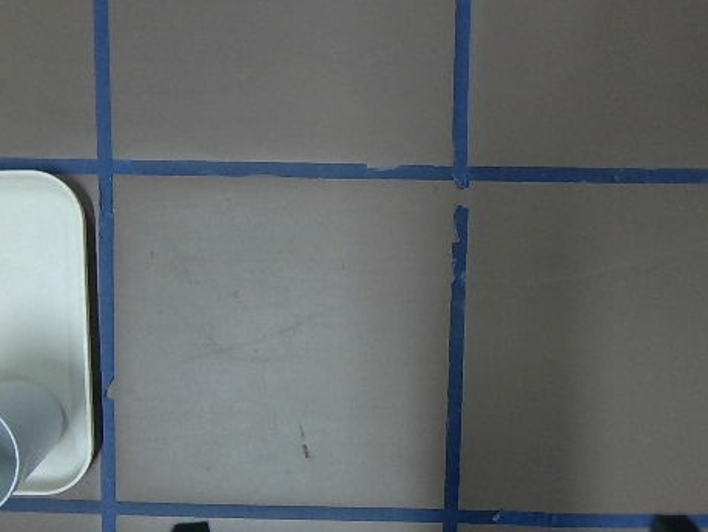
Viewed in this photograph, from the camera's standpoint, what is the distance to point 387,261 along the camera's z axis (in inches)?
19.17

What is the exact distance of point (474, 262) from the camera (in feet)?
1.589

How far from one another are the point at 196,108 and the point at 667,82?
0.314 metres

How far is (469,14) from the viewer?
0.471 m

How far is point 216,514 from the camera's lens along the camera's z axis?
0.508 m

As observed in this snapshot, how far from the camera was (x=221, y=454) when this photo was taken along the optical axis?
50.4 centimetres

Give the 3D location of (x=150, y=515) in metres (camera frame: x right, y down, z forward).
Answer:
(-0.145, 0.178, 0.510)

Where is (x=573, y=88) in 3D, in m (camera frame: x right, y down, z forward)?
(0.146, -0.118, 0.472)

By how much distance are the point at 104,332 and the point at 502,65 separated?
0.327m

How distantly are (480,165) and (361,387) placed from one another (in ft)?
0.567

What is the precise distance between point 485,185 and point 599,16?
13.3 cm

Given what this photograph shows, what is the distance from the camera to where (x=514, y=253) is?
0.483 m

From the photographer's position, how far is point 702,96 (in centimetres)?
46.8

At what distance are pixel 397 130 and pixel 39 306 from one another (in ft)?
0.899

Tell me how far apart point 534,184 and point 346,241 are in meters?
0.133

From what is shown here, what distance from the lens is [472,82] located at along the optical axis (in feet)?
1.556

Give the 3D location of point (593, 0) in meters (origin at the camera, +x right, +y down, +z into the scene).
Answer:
(0.157, -0.174, 0.467)

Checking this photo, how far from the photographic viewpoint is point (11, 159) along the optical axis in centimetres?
49.3
